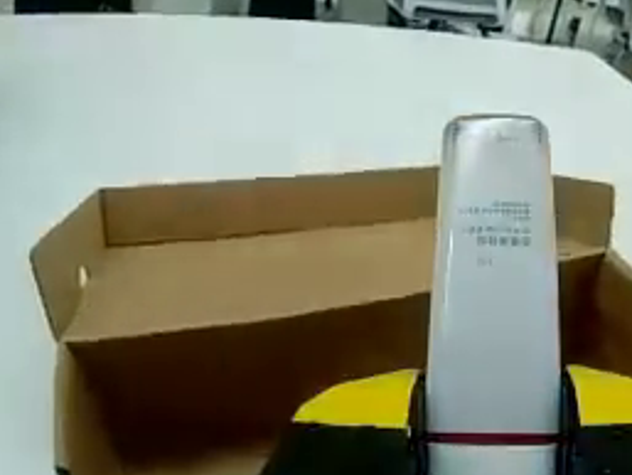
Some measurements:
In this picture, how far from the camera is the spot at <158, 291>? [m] approx. 0.264 meters
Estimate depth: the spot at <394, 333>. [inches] approx. 10.0 inches
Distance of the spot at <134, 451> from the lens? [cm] approx. 25.1 centimeters
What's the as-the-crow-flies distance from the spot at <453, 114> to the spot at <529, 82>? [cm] approx. 20.9 centimeters
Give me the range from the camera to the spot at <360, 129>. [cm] approx. 55.8 centimeters
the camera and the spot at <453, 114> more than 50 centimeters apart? yes
